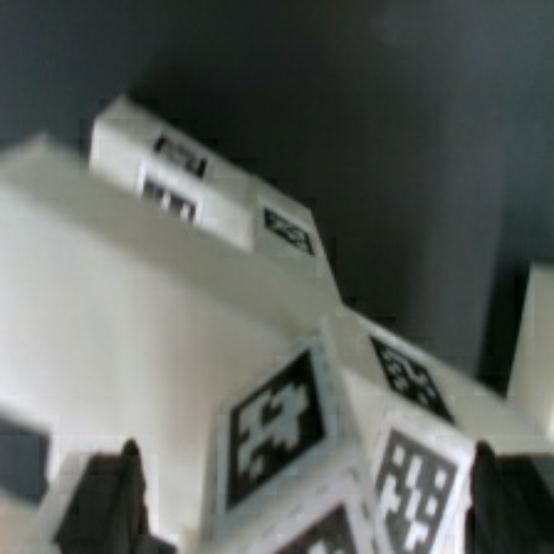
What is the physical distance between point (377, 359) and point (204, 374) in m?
0.047

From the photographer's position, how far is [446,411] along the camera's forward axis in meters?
0.106

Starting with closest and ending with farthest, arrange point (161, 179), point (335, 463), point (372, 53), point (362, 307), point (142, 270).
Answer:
1. point (335, 463)
2. point (142, 270)
3. point (161, 179)
4. point (372, 53)
5. point (362, 307)

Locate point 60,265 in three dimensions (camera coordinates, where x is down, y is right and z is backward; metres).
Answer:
(-0.001, -0.046, -0.082)

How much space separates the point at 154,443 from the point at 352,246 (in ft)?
0.406

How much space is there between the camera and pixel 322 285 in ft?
0.419

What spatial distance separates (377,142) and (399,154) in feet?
0.038

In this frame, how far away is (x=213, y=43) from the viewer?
170 millimetres

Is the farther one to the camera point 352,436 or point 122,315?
point 122,315

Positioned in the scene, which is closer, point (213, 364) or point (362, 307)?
point (213, 364)

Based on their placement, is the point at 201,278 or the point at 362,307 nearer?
the point at 201,278

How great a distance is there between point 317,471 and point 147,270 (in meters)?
0.044

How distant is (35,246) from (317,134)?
4.93 inches

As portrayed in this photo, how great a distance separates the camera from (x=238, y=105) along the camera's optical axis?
0.176 metres

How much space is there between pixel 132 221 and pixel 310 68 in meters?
0.105

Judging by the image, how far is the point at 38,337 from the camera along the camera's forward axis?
0.084m

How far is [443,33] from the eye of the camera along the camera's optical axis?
178 mm

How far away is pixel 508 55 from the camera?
18.2cm

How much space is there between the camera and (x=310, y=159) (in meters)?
0.183

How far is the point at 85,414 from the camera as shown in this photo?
8.8 cm

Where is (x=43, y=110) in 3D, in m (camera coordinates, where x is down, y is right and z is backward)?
(-0.039, -0.102, -0.169)

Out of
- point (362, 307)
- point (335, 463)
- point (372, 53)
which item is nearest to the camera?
point (335, 463)

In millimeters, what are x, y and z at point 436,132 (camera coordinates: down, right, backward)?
(-37, 74, -185)
